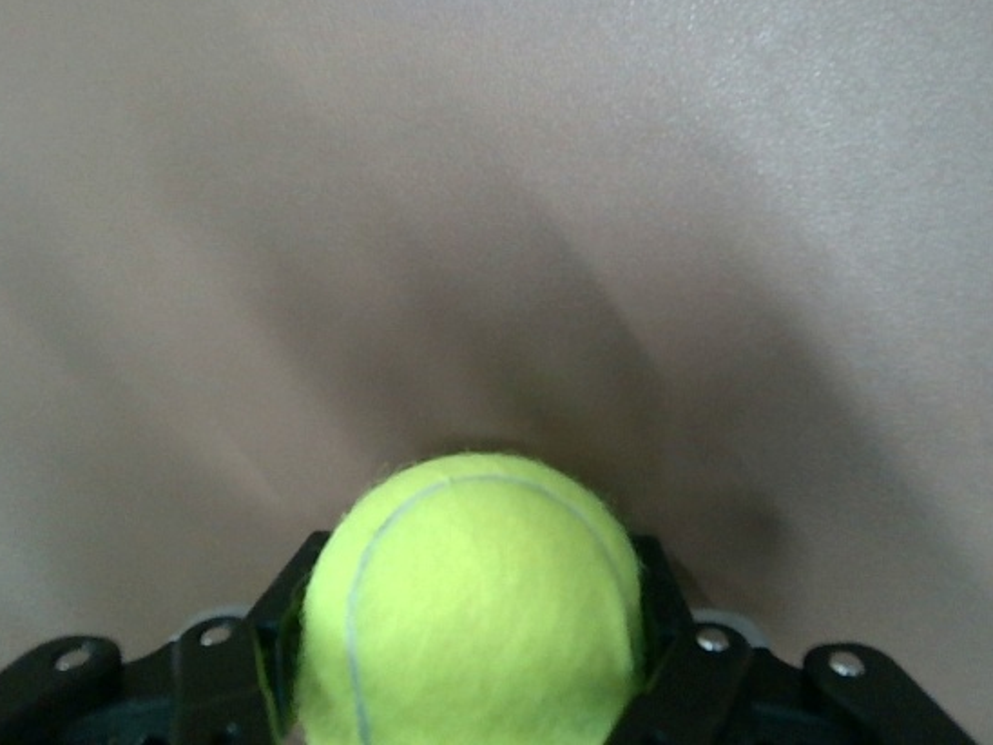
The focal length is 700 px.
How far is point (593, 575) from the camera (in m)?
0.124
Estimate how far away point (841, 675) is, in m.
0.101
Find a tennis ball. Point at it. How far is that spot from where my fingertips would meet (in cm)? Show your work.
Where the fingertips would meet: pixel (489, 568), depth ≈ 16.4 cm
Tennis ball: pixel (472, 604), depth ≈ 11.6 cm
Ahead = object depth - fingertip depth = 11.6 - 16.4 = -4.8 cm
Right of the fingertips ≈ 0.0 cm
Down from the fingertips ≈ -1.1 cm
Straight-line distance = sqrt(ahead^2 + right^2 + down^2) = sqrt((-4.8)^2 + 0.0^2 + (-1.1)^2) = 4.9 cm
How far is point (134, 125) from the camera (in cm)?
15.6
